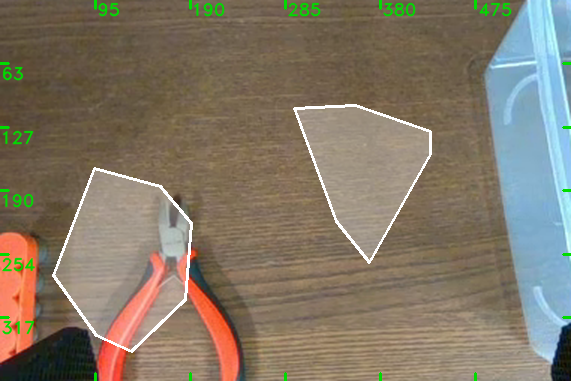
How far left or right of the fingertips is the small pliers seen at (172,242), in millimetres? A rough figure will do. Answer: 82 millimetres to the left
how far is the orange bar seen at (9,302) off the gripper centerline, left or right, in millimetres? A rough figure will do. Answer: 157 millimetres to the left
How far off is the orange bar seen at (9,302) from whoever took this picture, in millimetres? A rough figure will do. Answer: Approx. 238 millimetres
